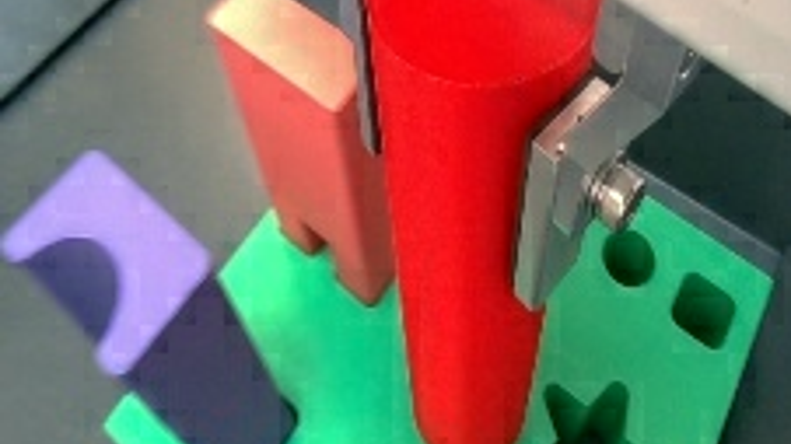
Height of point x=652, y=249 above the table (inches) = 1.9
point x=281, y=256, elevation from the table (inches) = 2.0
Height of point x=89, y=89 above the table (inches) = 0.0
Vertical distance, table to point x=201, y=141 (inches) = 0.0
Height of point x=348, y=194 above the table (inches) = 4.6
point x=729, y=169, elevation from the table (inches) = 1.0
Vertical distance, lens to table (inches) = 11.1
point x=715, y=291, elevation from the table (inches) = 1.8
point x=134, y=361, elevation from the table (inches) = 5.9
